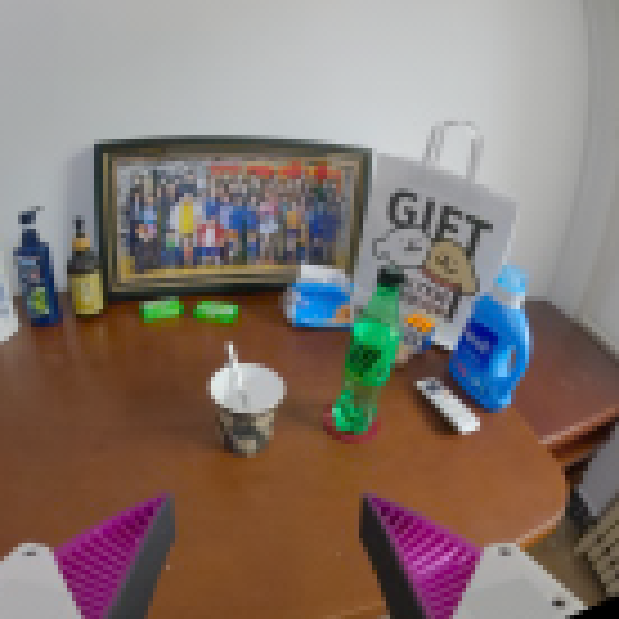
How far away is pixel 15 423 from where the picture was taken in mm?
449

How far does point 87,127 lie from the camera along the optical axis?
67.6 cm

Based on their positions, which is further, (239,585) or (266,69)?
(266,69)

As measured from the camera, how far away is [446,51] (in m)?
0.847

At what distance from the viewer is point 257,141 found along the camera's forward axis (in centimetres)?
78.0

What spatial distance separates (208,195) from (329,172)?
284 mm

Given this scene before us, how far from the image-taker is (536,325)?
117.3cm

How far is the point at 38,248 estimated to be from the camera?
0.606 metres

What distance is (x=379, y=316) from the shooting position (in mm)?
464

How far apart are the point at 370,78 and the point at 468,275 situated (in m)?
0.536

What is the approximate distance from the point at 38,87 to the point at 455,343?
104.7 cm

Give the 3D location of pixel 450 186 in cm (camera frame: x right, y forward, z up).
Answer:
(27.1, 68.8, 23.8)

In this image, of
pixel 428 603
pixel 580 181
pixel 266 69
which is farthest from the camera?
pixel 580 181

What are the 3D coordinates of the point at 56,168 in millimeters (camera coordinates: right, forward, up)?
(-539, 687, 330)

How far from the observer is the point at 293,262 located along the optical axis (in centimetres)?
92.1

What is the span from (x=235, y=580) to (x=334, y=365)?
427 mm

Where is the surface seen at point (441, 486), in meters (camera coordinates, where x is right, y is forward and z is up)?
(0.190, 0.483, -0.238)

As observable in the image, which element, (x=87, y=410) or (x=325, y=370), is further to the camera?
(x=325, y=370)

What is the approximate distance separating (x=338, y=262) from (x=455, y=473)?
596mm

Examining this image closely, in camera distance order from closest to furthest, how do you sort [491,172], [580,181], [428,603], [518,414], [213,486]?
[428,603] → [213,486] → [518,414] → [491,172] → [580,181]

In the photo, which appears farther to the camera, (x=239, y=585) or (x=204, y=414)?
(x=204, y=414)

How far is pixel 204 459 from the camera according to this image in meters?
0.472

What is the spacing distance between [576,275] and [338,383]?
1.242 m
